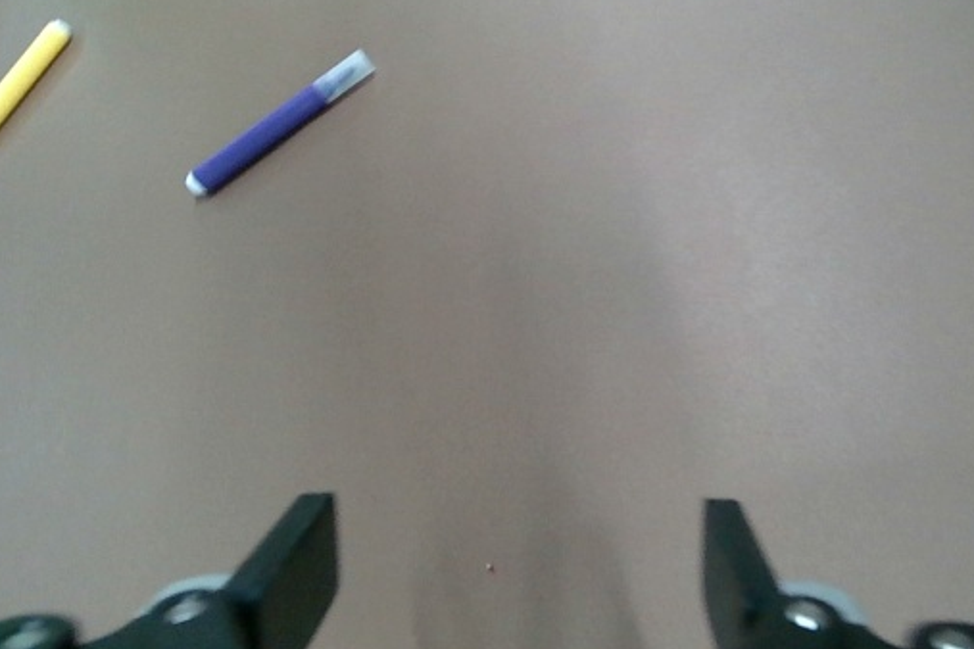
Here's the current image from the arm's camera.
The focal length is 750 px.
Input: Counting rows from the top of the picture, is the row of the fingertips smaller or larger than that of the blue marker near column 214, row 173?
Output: larger
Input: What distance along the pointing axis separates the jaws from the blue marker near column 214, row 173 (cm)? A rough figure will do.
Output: 29cm
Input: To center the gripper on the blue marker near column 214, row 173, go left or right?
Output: left
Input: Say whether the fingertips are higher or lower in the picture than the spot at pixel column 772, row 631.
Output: higher
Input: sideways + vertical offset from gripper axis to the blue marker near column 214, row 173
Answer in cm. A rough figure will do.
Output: left by 20cm / up by 8cm
